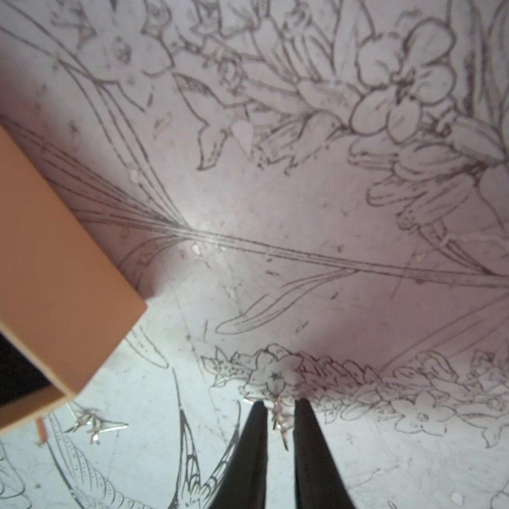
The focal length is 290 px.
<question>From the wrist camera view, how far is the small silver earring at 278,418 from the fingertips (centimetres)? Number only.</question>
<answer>1.5</answer>
